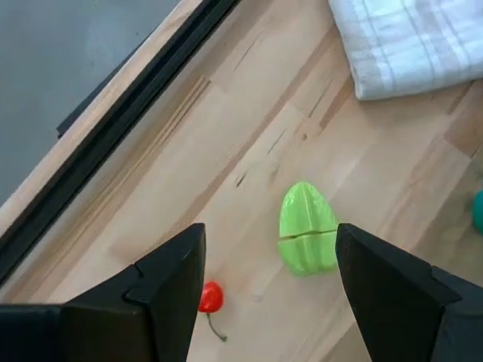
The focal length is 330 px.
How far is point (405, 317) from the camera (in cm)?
7.0
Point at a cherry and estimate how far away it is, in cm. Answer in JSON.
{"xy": [210, 296], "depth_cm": 28.0}
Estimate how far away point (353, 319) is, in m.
0.289
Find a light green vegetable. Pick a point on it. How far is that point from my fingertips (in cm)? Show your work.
Where the fingertips would meet: at (277, 241), depth ≈ 11.0 cm
Light green vegetable: at (307, 230), depth ≈ 26.1 cm
Forward = object depth − fingertip depth = 26.1 − 11.0 = 15.1 cm
Right of the fingertips ≈ 3.8 cm
Down from the fingertips ≈ 1.8 cm
Distance = √(forward² + right² + down²) = √(15.1² + 3.8² + 1.8²) = 15.7 cm
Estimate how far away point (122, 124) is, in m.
0.280
